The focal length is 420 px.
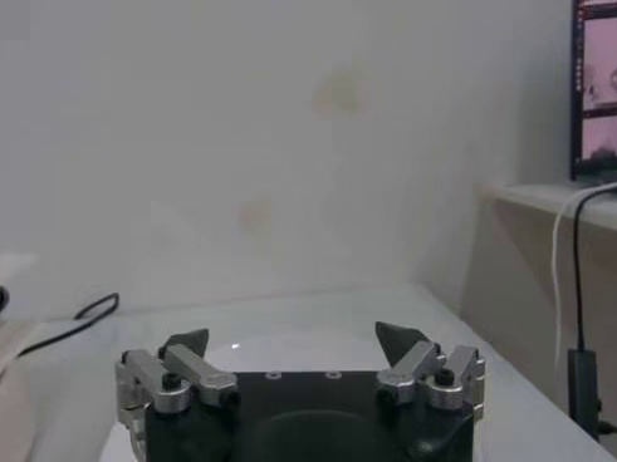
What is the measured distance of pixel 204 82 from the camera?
608mm

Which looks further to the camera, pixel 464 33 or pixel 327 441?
pixel 464 33

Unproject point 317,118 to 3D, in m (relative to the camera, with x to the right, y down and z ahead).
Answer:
(0.012, -0.173, 0.646)

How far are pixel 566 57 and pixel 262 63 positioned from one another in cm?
47.9

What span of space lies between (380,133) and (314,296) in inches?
11.25

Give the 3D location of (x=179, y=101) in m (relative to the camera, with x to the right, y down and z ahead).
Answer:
(-0.195, -0.195, 0.609)

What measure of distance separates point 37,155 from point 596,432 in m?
0.824

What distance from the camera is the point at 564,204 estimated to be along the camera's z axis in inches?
20.95

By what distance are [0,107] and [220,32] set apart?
34.3 cm

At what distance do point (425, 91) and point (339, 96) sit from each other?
0.135 metres

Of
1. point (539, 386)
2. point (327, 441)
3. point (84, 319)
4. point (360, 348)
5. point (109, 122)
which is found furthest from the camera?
point (539, 386)

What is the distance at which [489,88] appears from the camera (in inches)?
26.69

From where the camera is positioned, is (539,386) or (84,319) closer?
(84,319)

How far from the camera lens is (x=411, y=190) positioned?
2.290 feet

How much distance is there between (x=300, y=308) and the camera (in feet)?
2.169

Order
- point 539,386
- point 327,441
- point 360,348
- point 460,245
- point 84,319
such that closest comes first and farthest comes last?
point 327,441, point 360,348, point 84,319, point 460,245, point 539,386

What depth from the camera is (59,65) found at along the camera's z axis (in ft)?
1.877

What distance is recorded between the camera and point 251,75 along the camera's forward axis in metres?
0.616

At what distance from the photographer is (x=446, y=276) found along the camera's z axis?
0.745 metres

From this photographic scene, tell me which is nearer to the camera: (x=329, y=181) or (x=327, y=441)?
(x=327, y=441)

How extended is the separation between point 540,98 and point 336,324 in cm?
49.0

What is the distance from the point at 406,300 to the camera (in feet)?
2.203

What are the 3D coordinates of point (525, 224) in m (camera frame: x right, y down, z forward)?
(0.372, -0.012, 0.742)
